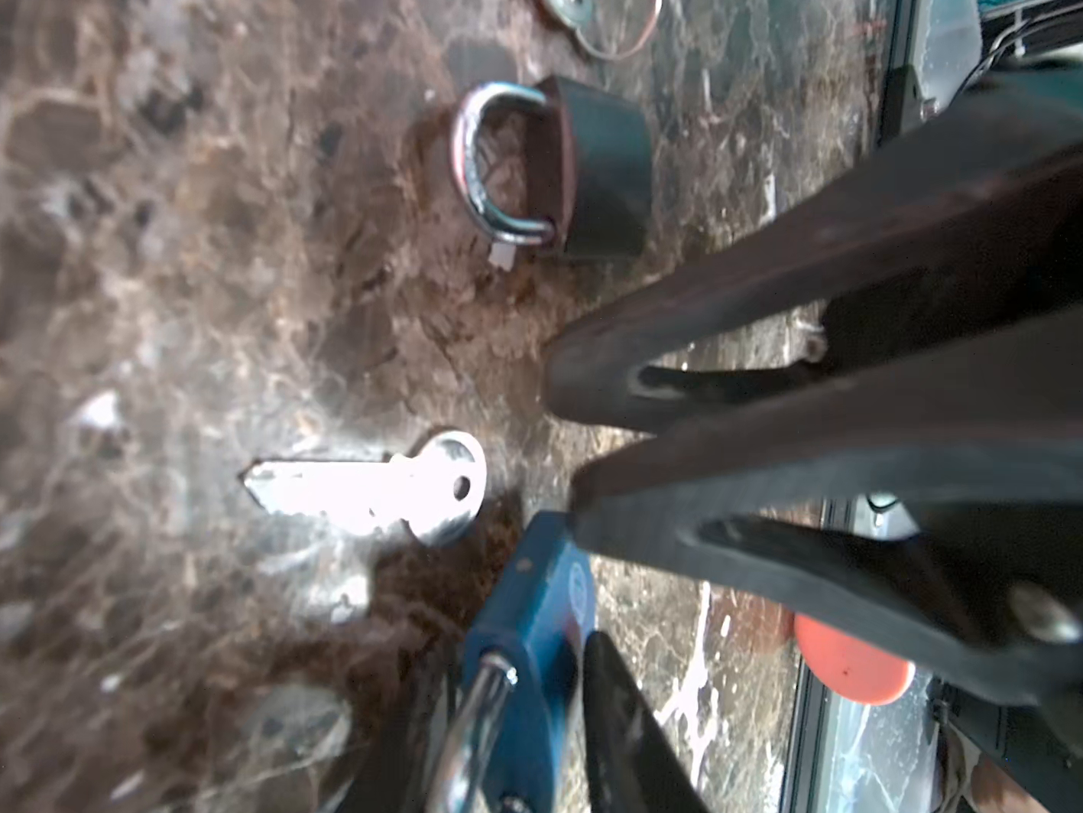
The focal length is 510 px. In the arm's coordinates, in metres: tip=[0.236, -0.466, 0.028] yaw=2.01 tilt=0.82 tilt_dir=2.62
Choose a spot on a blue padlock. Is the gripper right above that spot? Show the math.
Blue padlock: at (536, 619)
Spot straight below the gripper: (508, 664)
Error right in the picture: about -0.006 m (measured in the arm's xy plane; from this camera angle, the point appears right of the landing spot)
Error up in the picture: about 0.015 m
Picture right, in the arm's axes = (cos(yaw), sin(yaw)) = (cos(2.01), sin(2.01)) = (-0.425, 0.905)
Picture up, in the arm's axes = (-sin(yaw), cos(yaw)) = (-0.905, -0.425)
Move = error right * picture right + error up * picture up = -0.006 * (-0.425, 0.905) + 0.015 * (-0.905, -0.425) = (-0.011, -0.012) m
Goal = tip + move = (0.236, -0.466) + (-0.011, -0.012) = (0.225, -0.478) m
Distance to move = sqrt((-0.011)^2 + (-0.012)^2) = 0.016 m
Lined up (within 0.02 m)? 0.016 < 0.02, so yes
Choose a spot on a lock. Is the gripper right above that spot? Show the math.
Lock: at (586, 144)
Spot straight below the gripper: (508, 664)
Error right in the picture: about 0.016 m
Error up in the picture: about 0.091 m
Picture right, in the arm's axes = (cos(yaw), sin(yaw)) = (cos(2.01), sin(2.01)) = (-0.425, 0.905)
Picture up, in the arm's axes = (-sin(yaw), cos(yaw)) = (-0.905, -0.425)
Move = error right * picture right + error up * picture up = 0.016 * (-0.425, 0.905) + 0.091 * (-0.905, -0.425) = (-0.089, -0.024) m
Goal = tip + move = (0.236, -0.466) + (-0.089, -0.024) = (0.147, -0.490) m
Distance to move = sqrt((-0.089)^2 + (-0.024)^2) = 0.092 m
Lined up (within 0.02 m)? 0.092 >= 0.02, so no
